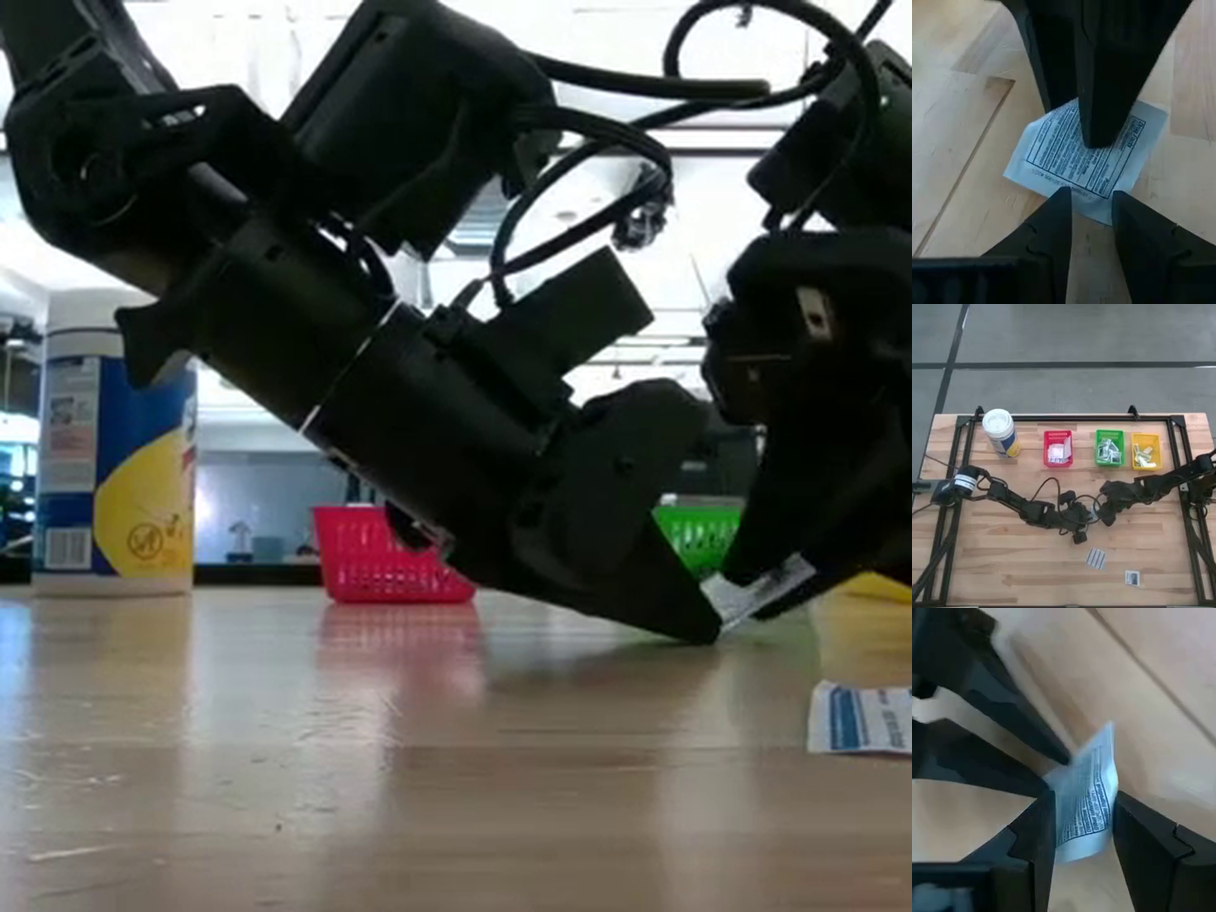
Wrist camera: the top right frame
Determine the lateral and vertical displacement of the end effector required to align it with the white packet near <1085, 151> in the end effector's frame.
3 millimetres to the left, 20 millimetres up.

